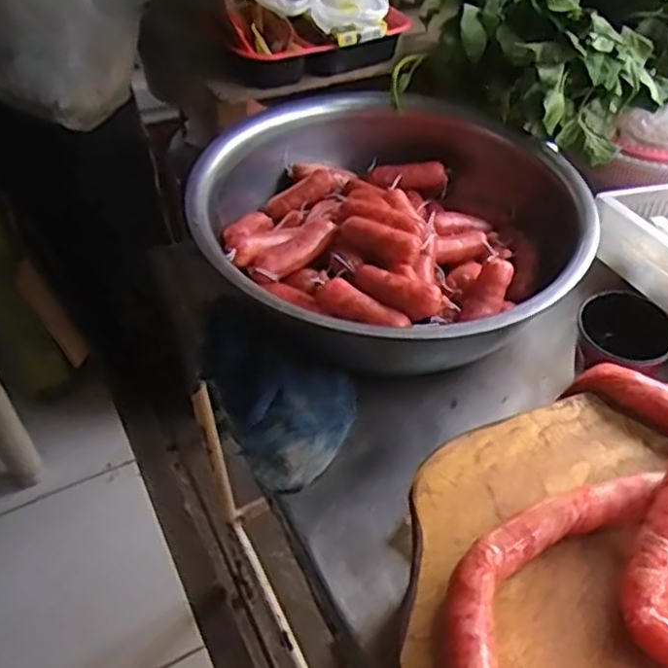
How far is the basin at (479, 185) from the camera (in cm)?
71.3
